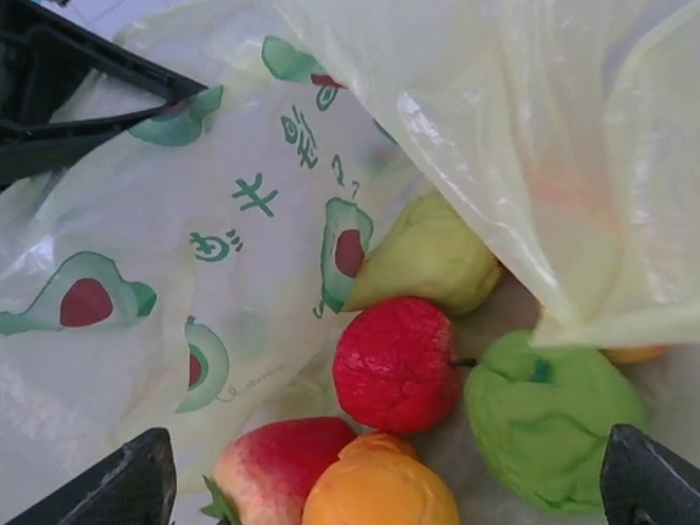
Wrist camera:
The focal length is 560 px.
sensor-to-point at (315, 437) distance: 27.7 centimeters
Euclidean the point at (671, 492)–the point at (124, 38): 21.9 centimeters
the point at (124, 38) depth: 21.0 centimeters
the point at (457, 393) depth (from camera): 27.0 centimeters
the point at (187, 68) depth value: 20.8 centimeters
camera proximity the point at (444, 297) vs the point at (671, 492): The point at (671, 492)
